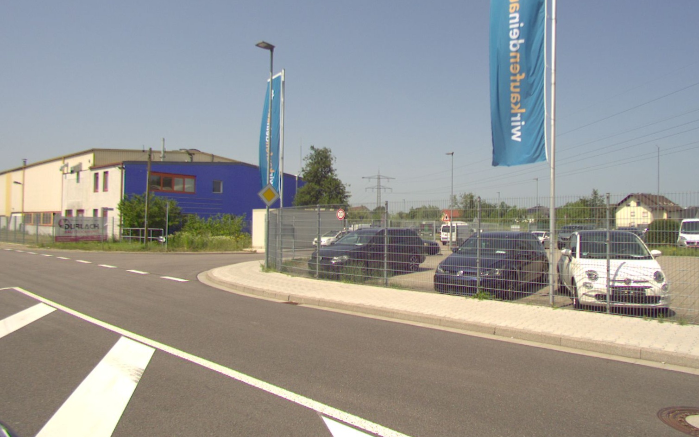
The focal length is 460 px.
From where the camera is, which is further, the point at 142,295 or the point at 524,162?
the point at 142,295

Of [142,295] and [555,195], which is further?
[142,295]

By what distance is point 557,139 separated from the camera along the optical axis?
349 inches

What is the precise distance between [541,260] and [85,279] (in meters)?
12.8

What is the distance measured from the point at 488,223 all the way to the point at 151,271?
13.3 metres

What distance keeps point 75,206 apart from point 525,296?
47065 millimetres

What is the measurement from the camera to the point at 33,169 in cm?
5710

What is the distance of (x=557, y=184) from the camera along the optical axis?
28.9ft

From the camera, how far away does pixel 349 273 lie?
41.1 feet

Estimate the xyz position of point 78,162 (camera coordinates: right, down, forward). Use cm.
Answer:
(-2608, -524, 4646)

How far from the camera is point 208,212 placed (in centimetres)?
4387

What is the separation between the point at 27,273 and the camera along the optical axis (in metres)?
16.2

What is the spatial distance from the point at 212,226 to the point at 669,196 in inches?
1418

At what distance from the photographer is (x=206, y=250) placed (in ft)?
106

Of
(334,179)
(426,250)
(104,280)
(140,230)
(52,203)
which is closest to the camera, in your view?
(426,250)

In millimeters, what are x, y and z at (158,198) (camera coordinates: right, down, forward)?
(-16187, -1682, 40532)

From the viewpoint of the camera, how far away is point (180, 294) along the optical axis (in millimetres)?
11583

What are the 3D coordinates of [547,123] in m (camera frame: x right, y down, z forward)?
(3.97, -1.85, 8.99)

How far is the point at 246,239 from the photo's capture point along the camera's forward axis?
39.2m

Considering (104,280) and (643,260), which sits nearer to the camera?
(643,260)

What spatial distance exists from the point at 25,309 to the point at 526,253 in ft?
33.0

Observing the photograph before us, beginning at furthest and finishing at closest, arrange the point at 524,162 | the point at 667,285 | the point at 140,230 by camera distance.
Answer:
the point at 140,230
the point at 524,162
the point at 667,285

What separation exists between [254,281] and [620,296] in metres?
9.07
